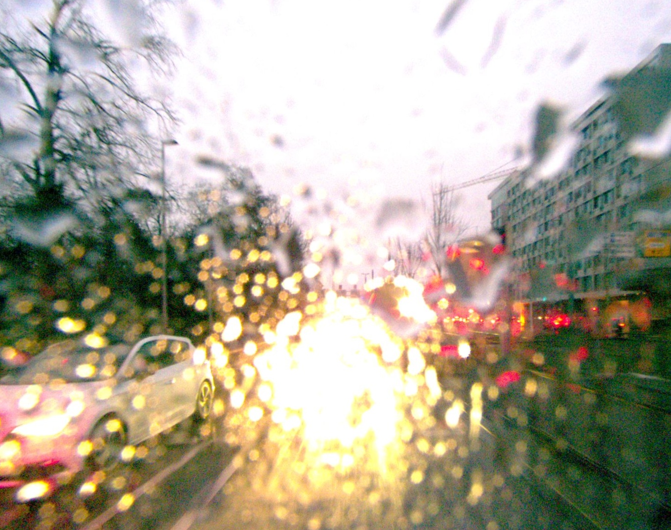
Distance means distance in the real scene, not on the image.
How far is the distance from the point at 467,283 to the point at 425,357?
139 ft

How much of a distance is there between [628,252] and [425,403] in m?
28.0

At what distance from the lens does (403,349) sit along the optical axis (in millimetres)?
19552

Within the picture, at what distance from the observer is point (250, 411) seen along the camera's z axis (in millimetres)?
8150

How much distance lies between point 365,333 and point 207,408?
9.87m

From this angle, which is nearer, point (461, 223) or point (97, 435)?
point (97, 435)

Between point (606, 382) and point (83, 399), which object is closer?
point (83, 399)

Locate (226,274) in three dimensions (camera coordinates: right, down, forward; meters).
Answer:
(-6.12, 0.64, 25.82)

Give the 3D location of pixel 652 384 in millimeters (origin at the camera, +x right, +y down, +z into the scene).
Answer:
(6820, 2573, 9137)

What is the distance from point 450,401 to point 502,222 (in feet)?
11.3

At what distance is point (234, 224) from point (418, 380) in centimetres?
1938

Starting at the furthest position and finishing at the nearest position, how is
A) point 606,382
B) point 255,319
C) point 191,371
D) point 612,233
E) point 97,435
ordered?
point 255,319 > point 612,233 > point 606,382 > point 191,371 > point 97,435

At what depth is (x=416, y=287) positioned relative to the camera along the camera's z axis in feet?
88.5

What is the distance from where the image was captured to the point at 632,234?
97.1 feet

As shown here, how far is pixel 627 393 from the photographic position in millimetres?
8431

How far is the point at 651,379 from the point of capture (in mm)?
9803

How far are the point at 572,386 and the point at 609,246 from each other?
79.7 ft

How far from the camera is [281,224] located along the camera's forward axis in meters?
40.6

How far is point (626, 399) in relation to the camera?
25.4 feet

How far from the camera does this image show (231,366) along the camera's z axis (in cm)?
3021

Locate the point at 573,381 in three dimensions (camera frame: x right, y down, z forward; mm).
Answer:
(5623, 2752, 10102)

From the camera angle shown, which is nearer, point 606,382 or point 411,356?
point 606,382

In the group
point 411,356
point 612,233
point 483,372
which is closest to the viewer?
point 483,372
